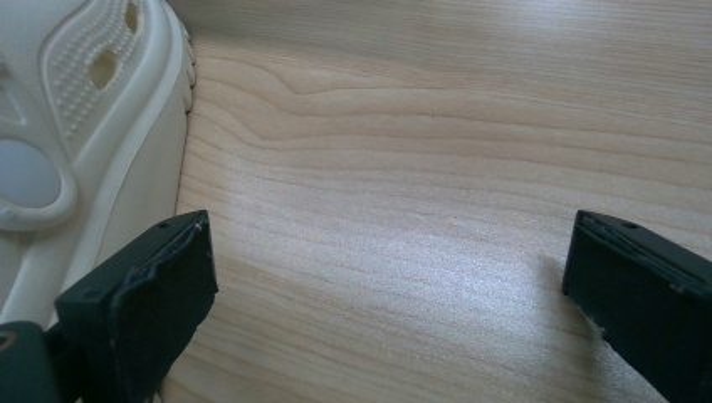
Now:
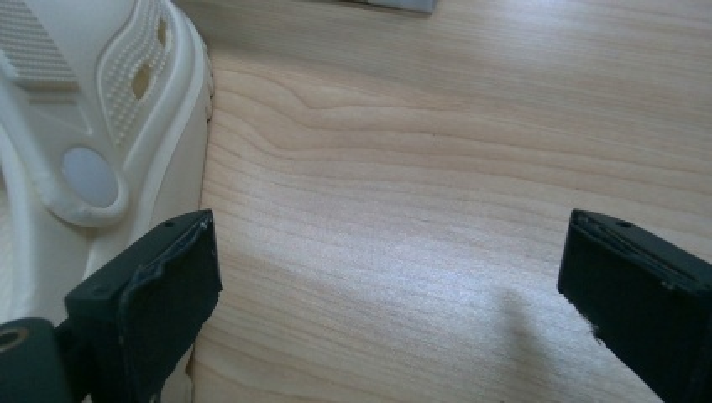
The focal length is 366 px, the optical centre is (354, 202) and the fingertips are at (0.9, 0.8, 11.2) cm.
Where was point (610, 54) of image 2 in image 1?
[636, 16]
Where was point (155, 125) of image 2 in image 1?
[119, 116]
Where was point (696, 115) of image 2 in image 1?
out of view
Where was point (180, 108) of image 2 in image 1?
[151, 98]
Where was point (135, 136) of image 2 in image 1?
[92, 129]
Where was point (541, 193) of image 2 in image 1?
[557, 178]
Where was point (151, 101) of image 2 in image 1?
[115, 90]
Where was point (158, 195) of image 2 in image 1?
[119, 193]
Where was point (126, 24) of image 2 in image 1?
[84, 5]
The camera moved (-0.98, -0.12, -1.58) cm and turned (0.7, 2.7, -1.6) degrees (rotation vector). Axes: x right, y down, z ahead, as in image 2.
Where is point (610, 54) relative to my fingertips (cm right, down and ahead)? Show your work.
Same point in image 1: (636, 16)
Lens distortion: small
Corrected for the turn = (636, 16) rotated by (-0.7, -2.7, 1.6) degrees = (613, 35)
Disparity in y = 35 − 54 = -19 px
Pixels from centre = 35 − 202 = -167 px
Depth = (focal length × move down − pixels from centre × move ahead) ÷ disparity = (366 × (-0.12) − (-167) × (-1.58)) ÷ (-19) = (-43.92 − 263.86) ÷ (-19) = -307.78 ÷ (-19) = 16.2 cm
Right of the camera ≈ 11.5 cm
Down from the camera ≈ -6.6 cm
Offset = (right, down, depth) − fingertips = (11.5, -6.6, 16.2) − (0.9, 0.8, 11.2) = (10.6, -7.4, 5.0) cm
Between the fingers? no
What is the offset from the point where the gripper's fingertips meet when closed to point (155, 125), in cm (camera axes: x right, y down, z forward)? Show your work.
Same point in image 1: (119, 116)
Lens distortion: small
Corrected for the turn = (119, 116) rotated by (-0.7, -2.7, 1.6) degrees = (97, 111)
Disparity in x = 97 − 155 = -58 px
Pixels from centre = 97 − 354 = -257 px
Depth = (focal length × move right − pixels from centre × move ahead) ÷ disparity = (366 × (-0.98) − (-257) × (-1.58)) ÷ (-58) = (-358.68 − 406.06) ÷ (-58) = -764.74 ÷ (-58) = 13.2 cm
Right of the camera = (x − centre x) × depth ÷ focal length = (155 − 354) × 13.2 ÷ 366 = -7.2 cm
Down from the camera = (y − centre y) × depth ÷ focal length = (125 − 202) × 13.2 ÷ 366 = -2.8 cm
Offset = (right, down, depth) − fingertips = (-7.2, -2.8, 13.2) − (0.9, 0.8, 11.2) = (-8.1, -3.6, 2.0) cm
Between the fingers? no
